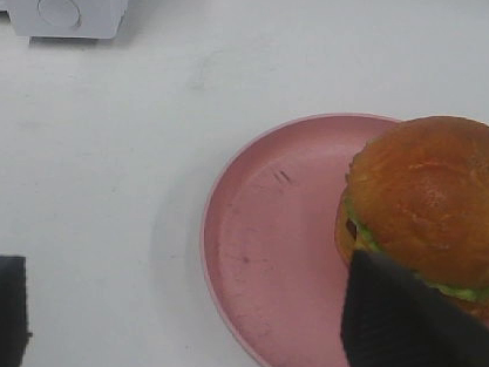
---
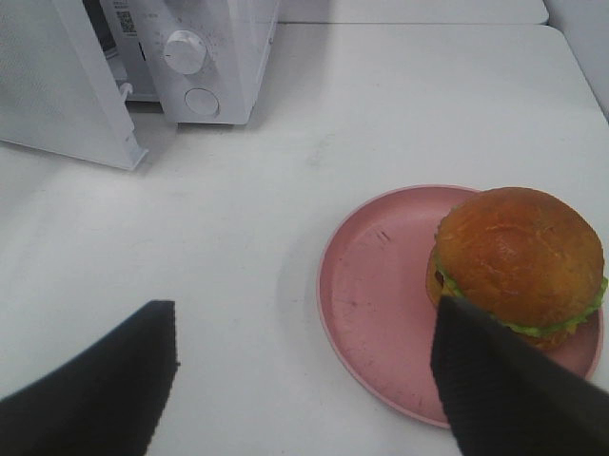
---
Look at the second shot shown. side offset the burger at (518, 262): Right: 14 centimeters.
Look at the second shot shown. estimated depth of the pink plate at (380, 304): 39 centimeters.
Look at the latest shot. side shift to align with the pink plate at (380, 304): Right: 7 centimeters.
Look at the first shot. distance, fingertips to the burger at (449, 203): 22 centimeters.
